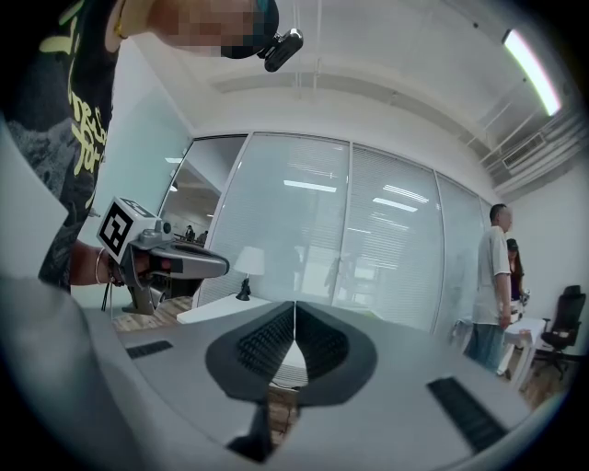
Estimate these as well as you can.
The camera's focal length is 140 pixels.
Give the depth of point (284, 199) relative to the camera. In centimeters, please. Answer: 119.5 centimeters
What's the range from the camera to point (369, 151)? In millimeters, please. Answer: 1319 millimeters
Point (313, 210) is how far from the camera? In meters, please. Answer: 1.154 meters
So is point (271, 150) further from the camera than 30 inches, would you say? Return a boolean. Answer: true
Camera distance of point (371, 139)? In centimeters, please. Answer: 130.4 centimeters
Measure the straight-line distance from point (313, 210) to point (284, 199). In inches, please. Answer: 10.6 inches
